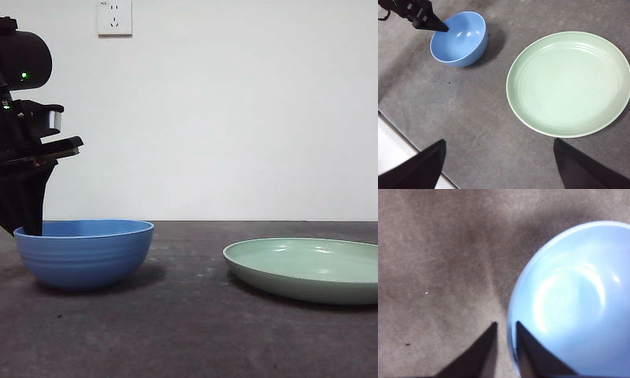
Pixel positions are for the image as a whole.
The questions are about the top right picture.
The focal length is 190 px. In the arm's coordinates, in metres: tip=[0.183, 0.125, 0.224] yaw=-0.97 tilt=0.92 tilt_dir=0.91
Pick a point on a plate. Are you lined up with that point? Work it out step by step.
Plate: at (570, 83)
Spot straight below the gripper: (548, 178)
Gap right in the picture ≈ 0.057 m
Gap up in the picture ≈ 0.154 m
Picture right, in the arm's axes = (cos(yaw), sin(yaw)) = (cos(-0.97), sin(-0.97)) = (0.565, -0.825)
Picture up, in the arm's axes = (-sin(yaw), cos(yaw)) = (0.825, 0.565)
Move = gap right × picture right + gap up × picture up = 0.057 × (0.565, -0.825) + 0.154 × (0.825, 0.565) = (0.159, 0.040) m
New position = tip + move = (0.183, 0.125) + (0.159, 0.040) = (0.342, 0.165) m
Distance to move = √(0.159² + 0.040²) = 0.164 m
Lined up (within 0.02 m)? 0.164 ≥ 0.02, so no
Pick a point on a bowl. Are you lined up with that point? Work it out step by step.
Bowl: at (461, 39)
Spot straight below the gripper: (548, 178)
Gap right in the picture ≈ -0.176 m
Gap up in the picture ≈ 0.324 m
Picture right, in the arm's axes = (cos(yaw), sin(yaw)) = (cos(-0.97), sin(-0.97)) = (0.565, -0.825)
Picture up, in the arm's axes = (-sin(yaw), cos(yaw)) = (0.825, 0.565)
Move = gap right × picture right + gap up × picture up = -0.176 × (0.565, -0.825) + 0.324 × (0.825, 0.565) = (0.168, 0.328) m
New position = tip + move = (0.183, 0.125) + (0.168, 0.328) = (0.351, 0.453) m
Distance to move = √(0.168² + 0.328²) = 0.369 m
Lined up (within 0.02 m)? 0.369 ≥ 0.02, so no
